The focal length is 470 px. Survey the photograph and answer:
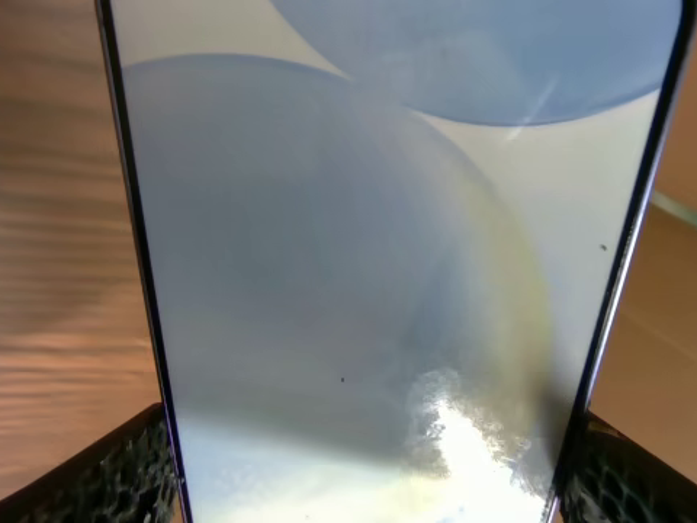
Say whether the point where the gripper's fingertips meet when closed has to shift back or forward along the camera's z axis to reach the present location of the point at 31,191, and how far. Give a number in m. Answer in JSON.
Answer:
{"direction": "forward", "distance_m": 0.055}

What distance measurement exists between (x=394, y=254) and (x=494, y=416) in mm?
36

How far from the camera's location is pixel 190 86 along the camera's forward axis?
0.222ft

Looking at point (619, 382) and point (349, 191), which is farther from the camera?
point (619, 382)

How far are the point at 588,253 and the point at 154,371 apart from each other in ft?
0.708

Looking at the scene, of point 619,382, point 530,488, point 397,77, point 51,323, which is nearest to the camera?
point 397,77

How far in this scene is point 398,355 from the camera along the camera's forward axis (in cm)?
8.2

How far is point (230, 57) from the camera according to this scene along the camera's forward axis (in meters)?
0.066

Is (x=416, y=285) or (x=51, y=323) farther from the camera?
(x=51, y=323)

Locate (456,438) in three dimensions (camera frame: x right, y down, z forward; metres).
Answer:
(0.020, 0.033, 0.087)

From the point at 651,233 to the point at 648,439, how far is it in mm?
398

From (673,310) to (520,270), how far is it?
99.2cm

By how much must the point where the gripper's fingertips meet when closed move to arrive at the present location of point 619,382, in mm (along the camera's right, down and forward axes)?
(526, 204, 794)

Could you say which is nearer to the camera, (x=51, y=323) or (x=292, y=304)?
(x=292, y=304)

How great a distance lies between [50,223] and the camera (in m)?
0.159

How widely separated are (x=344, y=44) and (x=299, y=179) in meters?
0.020

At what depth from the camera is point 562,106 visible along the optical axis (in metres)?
0.064

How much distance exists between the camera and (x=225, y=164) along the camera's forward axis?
0.072m

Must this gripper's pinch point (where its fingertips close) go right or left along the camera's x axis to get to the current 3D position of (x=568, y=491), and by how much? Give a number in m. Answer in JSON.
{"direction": "right", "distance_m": 0.037}

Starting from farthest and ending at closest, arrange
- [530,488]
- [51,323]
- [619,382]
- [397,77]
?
[619,382]
[51,323]
[530,488]
[397,77]

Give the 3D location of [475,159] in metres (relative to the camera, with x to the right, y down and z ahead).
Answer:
(0.019, -0.015, 0.068)

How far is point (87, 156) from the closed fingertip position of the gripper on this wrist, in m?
0.126

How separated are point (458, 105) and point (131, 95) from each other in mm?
46

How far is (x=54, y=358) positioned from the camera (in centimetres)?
19.1

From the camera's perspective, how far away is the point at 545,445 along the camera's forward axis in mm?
85

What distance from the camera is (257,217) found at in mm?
75

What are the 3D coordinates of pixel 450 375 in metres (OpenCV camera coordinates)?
(0.018, 0.020, 0.082)
